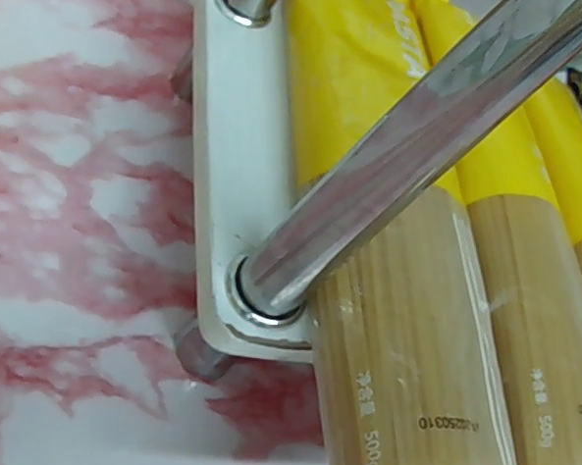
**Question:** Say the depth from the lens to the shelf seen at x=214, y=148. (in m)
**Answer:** 0.260 meters

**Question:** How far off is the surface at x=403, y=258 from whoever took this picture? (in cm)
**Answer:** 23.3 centimeters

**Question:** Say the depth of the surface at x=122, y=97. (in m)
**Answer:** 0.341 meters

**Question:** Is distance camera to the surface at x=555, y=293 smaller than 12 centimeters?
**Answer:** no

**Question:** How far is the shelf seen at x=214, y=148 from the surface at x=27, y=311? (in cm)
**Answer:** 10.1 centimeters

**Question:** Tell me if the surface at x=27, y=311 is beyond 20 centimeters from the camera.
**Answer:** yes

